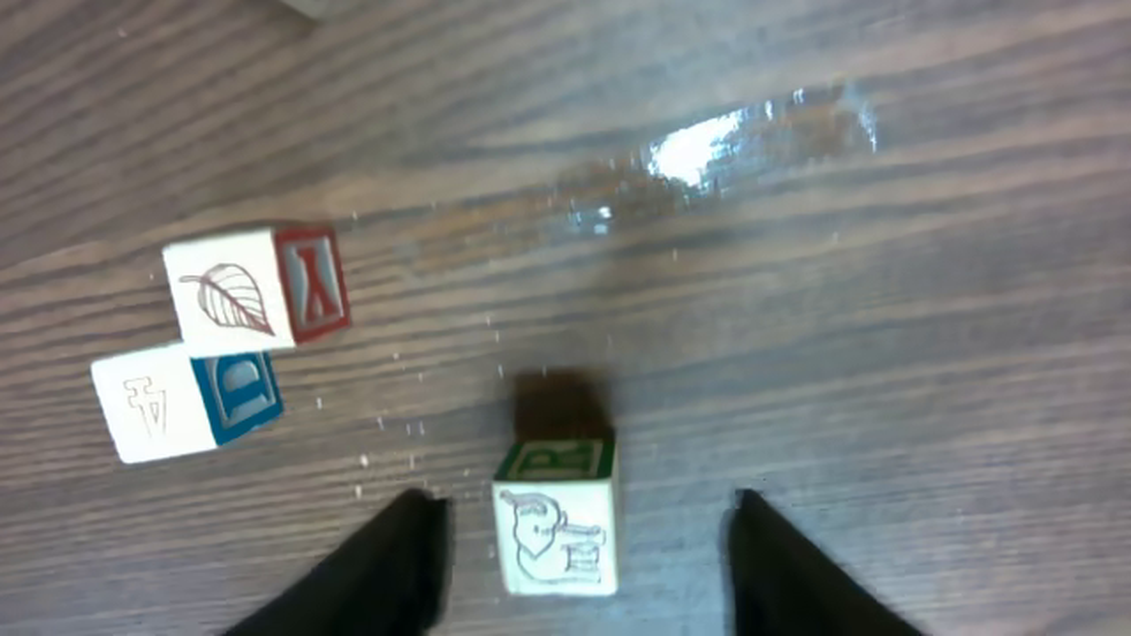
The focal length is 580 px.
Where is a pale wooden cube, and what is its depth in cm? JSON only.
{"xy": [257, 283], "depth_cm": 13.9}
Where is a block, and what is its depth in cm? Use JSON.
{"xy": [182, 403], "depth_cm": 14.8}
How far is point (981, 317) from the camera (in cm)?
14.6
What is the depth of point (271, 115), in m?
0.163
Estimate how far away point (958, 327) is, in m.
0.147
